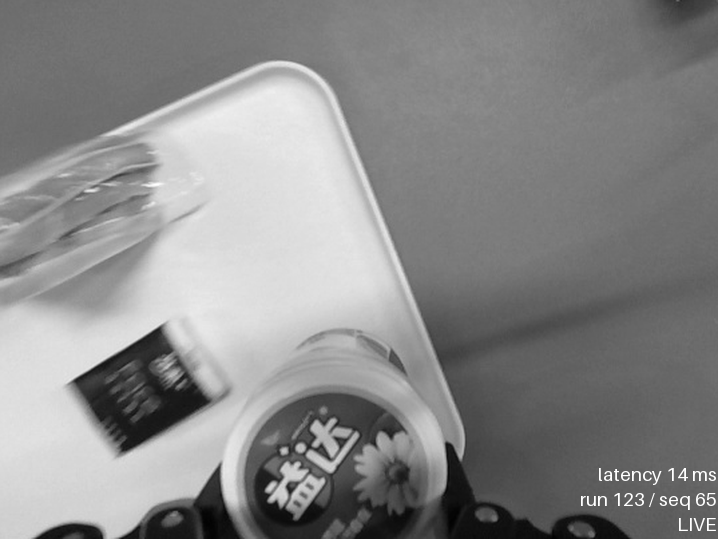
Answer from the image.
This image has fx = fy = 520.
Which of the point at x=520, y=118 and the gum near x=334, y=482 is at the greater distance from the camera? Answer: The point at x=520, y=118
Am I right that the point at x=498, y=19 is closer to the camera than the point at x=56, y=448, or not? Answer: Yep
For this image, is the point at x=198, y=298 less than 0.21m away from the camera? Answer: Nope
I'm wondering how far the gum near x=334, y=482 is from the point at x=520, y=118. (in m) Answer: 0.236m
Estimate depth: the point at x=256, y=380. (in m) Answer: 0.322m
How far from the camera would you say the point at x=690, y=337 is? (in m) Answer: 0.290m
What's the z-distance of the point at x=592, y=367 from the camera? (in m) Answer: 0.299m
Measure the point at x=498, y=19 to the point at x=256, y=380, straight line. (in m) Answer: 0.253m
